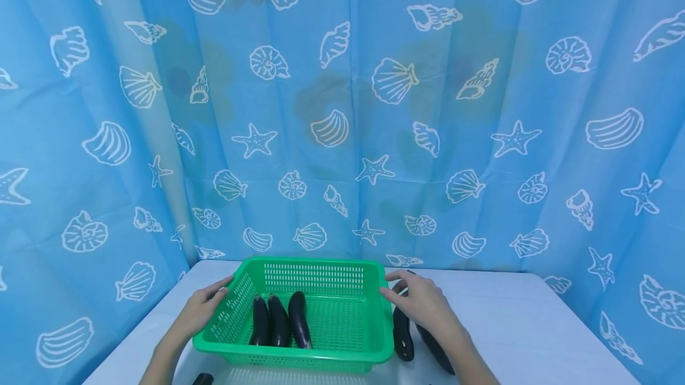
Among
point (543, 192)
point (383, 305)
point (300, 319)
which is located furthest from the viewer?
point (543, 192)

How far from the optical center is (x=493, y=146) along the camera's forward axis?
2.035ft

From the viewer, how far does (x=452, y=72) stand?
1.778 ft

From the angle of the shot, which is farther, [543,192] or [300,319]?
[543,192]

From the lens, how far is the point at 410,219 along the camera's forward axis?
70.2 centimetres

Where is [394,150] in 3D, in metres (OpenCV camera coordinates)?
(0.139, -0.114, 0.634)

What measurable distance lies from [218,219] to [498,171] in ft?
2.48

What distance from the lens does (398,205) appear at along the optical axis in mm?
696

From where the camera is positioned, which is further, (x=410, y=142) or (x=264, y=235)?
(x=264, y=235)

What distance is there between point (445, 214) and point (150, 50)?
82.3cm

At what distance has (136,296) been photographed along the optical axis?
60.6 centimetres

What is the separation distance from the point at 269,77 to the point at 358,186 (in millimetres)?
341

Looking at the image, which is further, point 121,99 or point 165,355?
point 121,99

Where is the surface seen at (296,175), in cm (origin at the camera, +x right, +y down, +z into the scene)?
(-10.5, -5.1, 69.1)

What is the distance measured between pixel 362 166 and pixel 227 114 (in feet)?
1.13

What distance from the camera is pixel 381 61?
543 mm

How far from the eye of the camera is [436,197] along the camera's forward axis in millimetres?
668

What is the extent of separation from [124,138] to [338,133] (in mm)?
455

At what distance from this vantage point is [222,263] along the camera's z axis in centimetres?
80.3

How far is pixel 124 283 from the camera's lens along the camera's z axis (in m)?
0.58

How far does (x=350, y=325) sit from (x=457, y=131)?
1.757 feet

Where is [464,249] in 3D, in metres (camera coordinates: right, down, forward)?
(0.355, 0.172, 0.735)

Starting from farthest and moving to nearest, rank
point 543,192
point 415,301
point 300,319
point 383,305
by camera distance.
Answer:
point 543,192 → point 300,319 → point 383,305 → point 415,301
